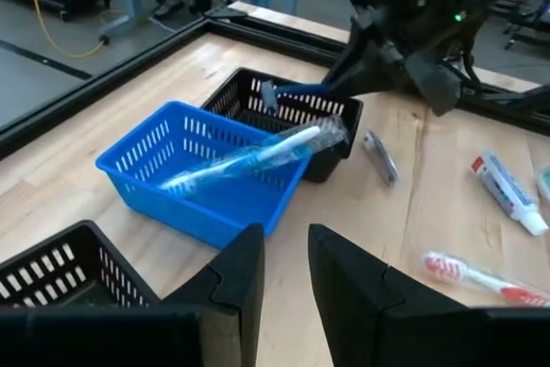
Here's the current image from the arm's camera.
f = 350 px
the blue bin located at (184, 136) depth from viewpoint: 35.7 cm
the white toothpaste tube estimated length: 9.9 cm
measured distance the blue bin located at (184, 136) to the black bin located at (236, 102): 9.4 cm
depth at the black bin located at (236, 102): 42.0 cm
